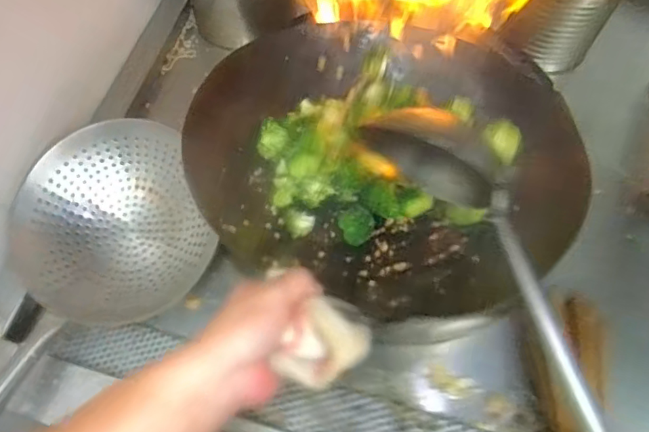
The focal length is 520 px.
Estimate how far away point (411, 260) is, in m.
0.565
